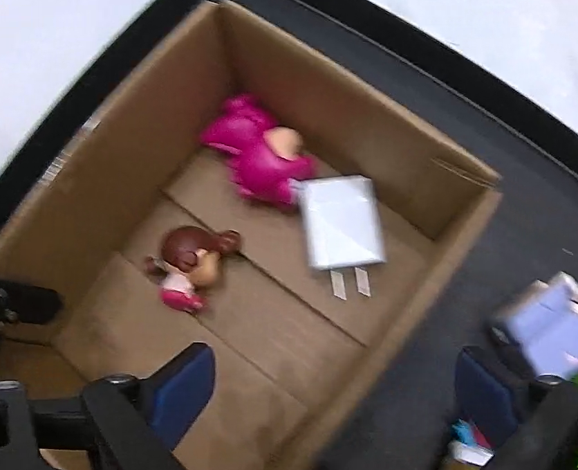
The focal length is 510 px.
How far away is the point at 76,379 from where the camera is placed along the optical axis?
0.881ft

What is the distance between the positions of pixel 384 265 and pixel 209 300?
0.325 ft

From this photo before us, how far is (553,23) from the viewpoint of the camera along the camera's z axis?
33.7 centimetres

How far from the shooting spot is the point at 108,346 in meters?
0.282

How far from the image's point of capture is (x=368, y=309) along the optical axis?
276 millimetres

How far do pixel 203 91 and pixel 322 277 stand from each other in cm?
11.9

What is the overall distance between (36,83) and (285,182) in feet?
0.727

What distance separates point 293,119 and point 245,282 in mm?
93

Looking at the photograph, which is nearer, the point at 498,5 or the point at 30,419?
the point at 30,419

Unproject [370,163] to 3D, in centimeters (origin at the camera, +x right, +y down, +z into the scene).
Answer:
(4.2, -3.7, 26.2)

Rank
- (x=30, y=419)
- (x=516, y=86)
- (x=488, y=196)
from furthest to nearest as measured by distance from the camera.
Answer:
1. (x=516, y=86)
2. (x=488, y=196)
3. (x=30, y=419)

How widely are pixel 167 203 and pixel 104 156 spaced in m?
0.073

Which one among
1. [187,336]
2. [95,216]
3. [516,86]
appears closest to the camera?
[95,216]

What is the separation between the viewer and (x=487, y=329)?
0.930 ft

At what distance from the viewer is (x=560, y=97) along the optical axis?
321 mm

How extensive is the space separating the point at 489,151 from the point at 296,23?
0.519 ft

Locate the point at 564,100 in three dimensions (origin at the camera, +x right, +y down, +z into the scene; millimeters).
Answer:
(193, -96, 320)

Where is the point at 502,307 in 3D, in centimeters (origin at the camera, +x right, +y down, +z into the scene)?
(12.6, 4.3, 28.5)

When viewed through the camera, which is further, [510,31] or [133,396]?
[510,31]

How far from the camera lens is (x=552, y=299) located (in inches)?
9.50

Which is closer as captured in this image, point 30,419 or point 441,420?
point 30,419

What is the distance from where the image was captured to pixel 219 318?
28.2 centimetres

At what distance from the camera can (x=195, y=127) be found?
0.920 ft
